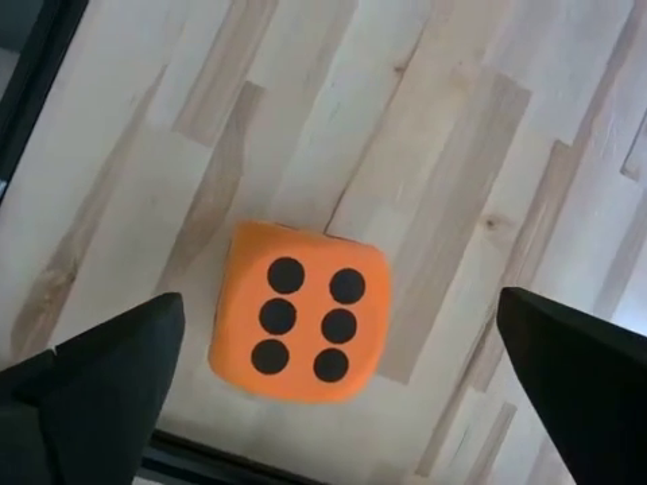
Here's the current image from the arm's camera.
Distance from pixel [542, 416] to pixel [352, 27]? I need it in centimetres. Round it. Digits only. 25
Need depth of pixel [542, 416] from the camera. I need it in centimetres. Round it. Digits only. 9
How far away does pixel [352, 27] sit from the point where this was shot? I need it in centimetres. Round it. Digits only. 28
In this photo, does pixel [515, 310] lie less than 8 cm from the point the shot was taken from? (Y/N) N
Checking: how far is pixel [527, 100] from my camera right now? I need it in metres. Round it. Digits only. 0.30
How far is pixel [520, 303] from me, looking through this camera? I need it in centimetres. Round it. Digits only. 10
